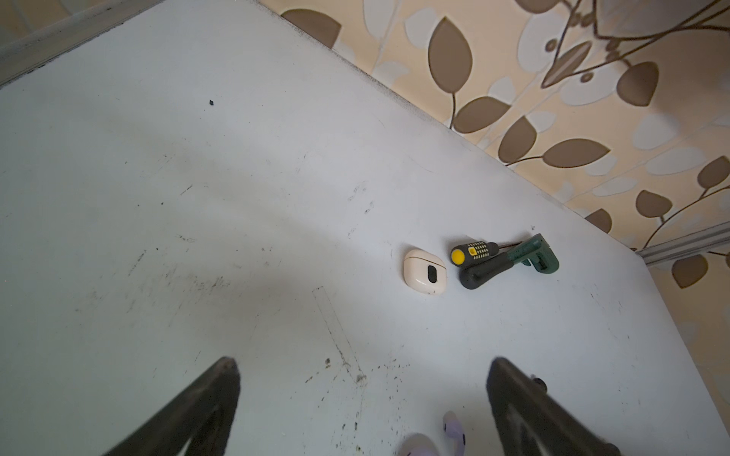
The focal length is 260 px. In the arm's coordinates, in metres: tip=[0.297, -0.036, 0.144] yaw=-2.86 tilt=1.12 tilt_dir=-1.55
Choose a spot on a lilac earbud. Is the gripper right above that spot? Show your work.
Lilac earbud: pixel (452, 426)
Going straight down, the gripper lands at: (279, 393)
Gap right in the picture ≈ 0.158 m
Gap up in the picture ≈ -0.023 m
Picture right, in the arm's axes = (cos(yaw), sin(yaw)) = (cos(-2.86), sin(-2.86)) = (-0.961, -0.278)
Picture up, in the arm's axes = (-sin(yaw), cos(yaw)) = (0.278, -0.961)
Move = gap right × picture right + gap up × picture up = 0.158 × (-0.961, -0.278) + (-0.023) × (0.278, -0.961) = (-0.158, -0.022) m
New position = tip + move = (0.297, -0.036) + (-0.158, -0.022) = (0.139, -0.058) m
Length of the move = √((-0.158)² + (-0.022)²) = 0.160 m
Lined up (within 0.02 m)? 0.160 ≥ 0.02, so no
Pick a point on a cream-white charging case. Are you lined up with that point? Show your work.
Cream-white charging case: pixel (424, 268)
Going straight down, the gripper lands at: (279, 393)
Gap right in the picture ≈ 0.132 m
Gap up in the picture ≈ 0.111 m
Picture right, in the arm's axes = (cos(yaw), sin(yaw)) = (cos(-2.86), sin(-2.86)) = (-0.961, -0.278)
Picture up, in the arm's axes = (-sin(yaw), cos(yaw)) = (0.278, -0.961)
Move = gap right × picture right + gap up × picture up = 0.132 × (-0.961, -0.278) + 0.111 × (0.278, -0.961) = (-0.096, -0.143) m
New position = tip + move = (0.297, -0.036) + (-0.096, -0.143) = (0.201, -0.179) m
Length of the move = √((-0.096)² + (-0.143)²) = 0.172 m
Lined up (within 0.02 m)? 0.172 ≥ 0.02, so no
